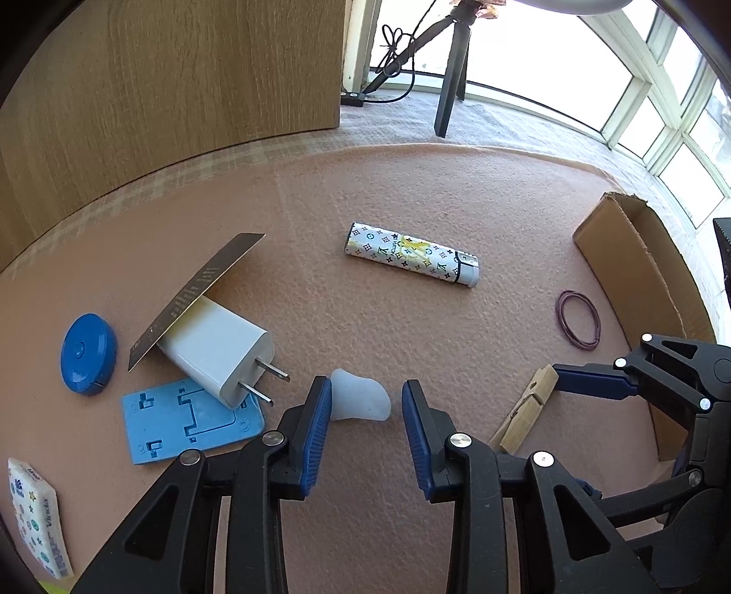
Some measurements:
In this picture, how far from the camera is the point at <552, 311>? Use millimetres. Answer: Depth: 167 mm.
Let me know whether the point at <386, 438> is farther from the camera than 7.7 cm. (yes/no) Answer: Yes.
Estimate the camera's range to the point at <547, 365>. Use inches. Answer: Roughly 5 in from the viewpoint.
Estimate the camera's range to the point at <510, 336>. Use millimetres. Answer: It's about 153 mm away.
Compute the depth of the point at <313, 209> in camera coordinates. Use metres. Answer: Close to 0.18 m.
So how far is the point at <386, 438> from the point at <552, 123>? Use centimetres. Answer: Close to 71 cm.
